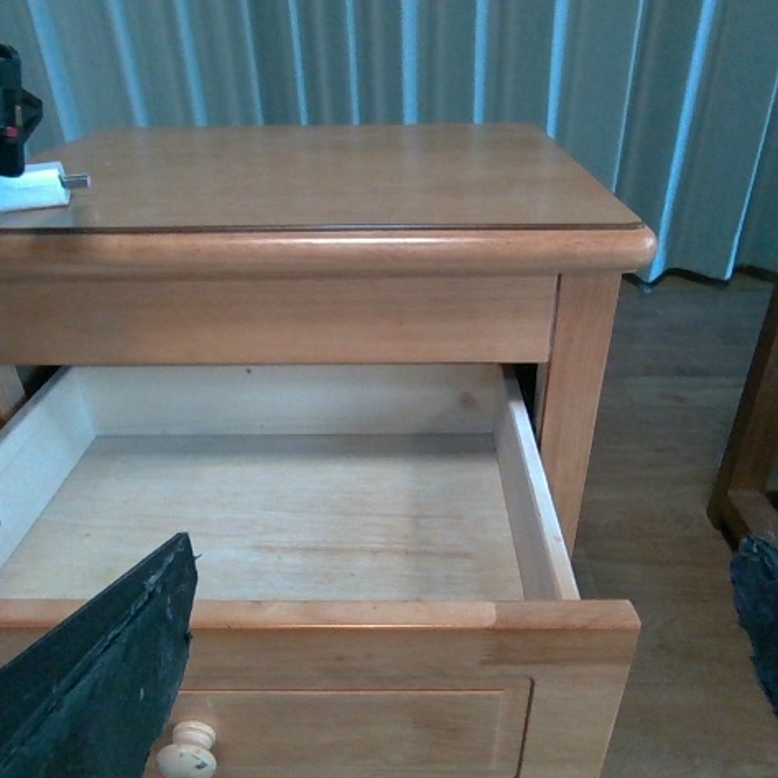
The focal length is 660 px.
- If the two objects switched spots, which would shift right in the camera's view, the small white charger block near (40, 188) or the pale knob?
= the small white charger block
- From the camera's view, to catch the pale knob before it topples sideways into the small white charger block near (40, 188), put the support on its right or left side?
= left
- If a depth map placed the pale knob at the distance where the small white charger block near (40, 188) really is, would the mapped distance for the pale knob be too high or too low?
= too high
- Cutting a taut straight cable from the camera to each object, which object, the pale knob or the small white charger block near (40, 188), gets the shorter cable?
= the pale knob
